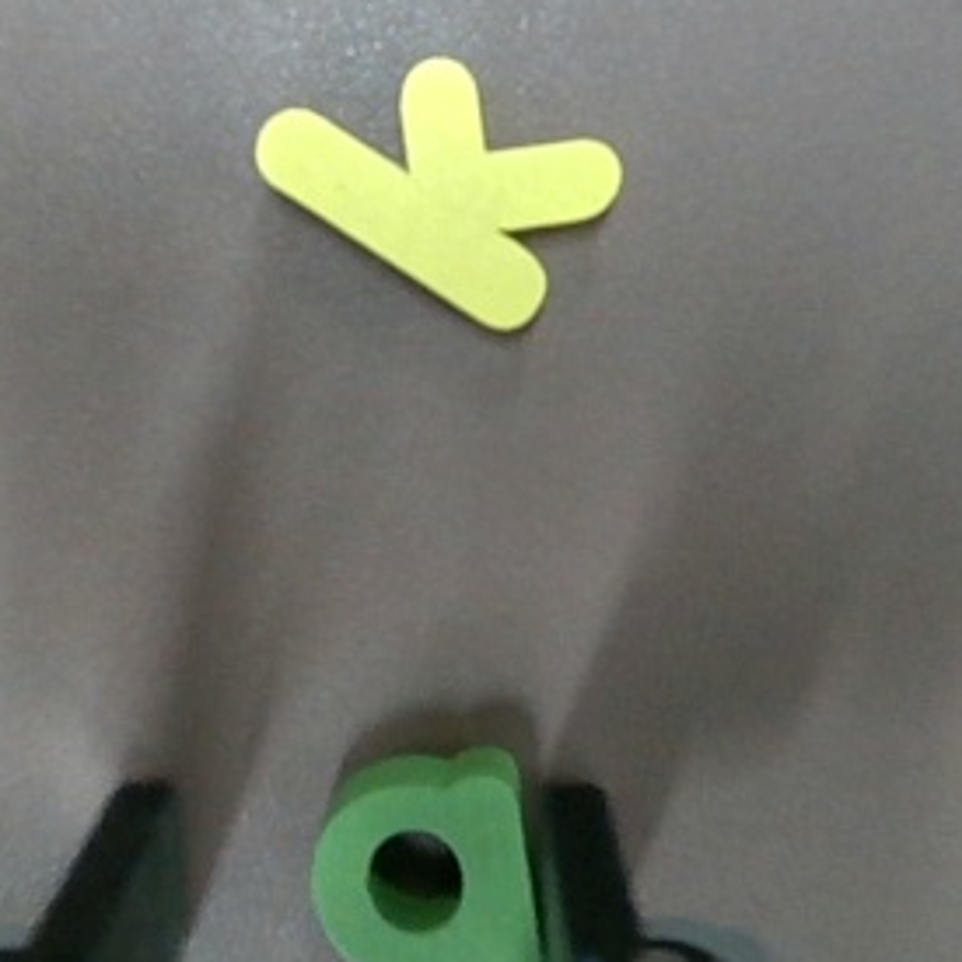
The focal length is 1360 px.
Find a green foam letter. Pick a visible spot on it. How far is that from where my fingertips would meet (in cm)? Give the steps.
Where the fingertips would meet: at (355, 852), depth: about 16.4 cm
Green foam letter: at (425, 897), depth: about 15.3 cm
Ahead = object depth - fingertip depth = 15.3 - 16.4 = -1.1 cm
Right of the fingertips: about 0.9 cm
Down from the fingertips: about 0.1 cm
Distance = sqrt(ahead^2 + right^2 + down^2) = sqrt((-1.1)^2 + 0.9^2 + 0.1^2) = 1.4 cm
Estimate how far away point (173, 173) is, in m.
0.14
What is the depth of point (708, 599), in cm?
15.0
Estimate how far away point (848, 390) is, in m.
0.15
